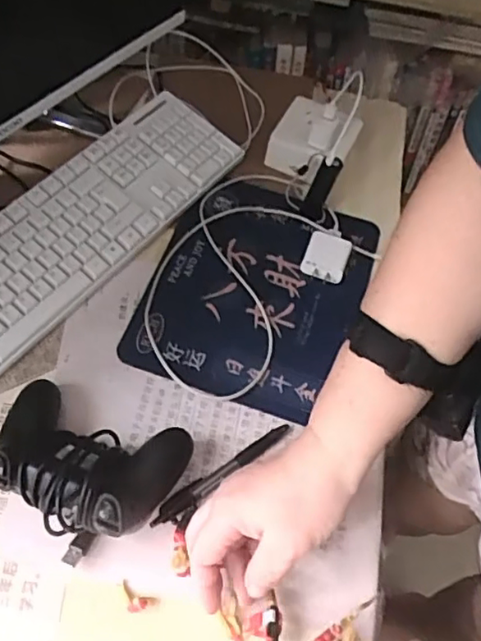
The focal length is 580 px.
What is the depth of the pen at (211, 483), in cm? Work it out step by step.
Edges: (173, 524), (285, 424)
Actual size across the view ≈ 12.5 cm
Apparent size = √((285 − 173)² + (524 − 424)²) = 150 px
Distance from the camera = focal length × actual size / apparent size = 580 × 12.5 / 150 = 48.3 cm
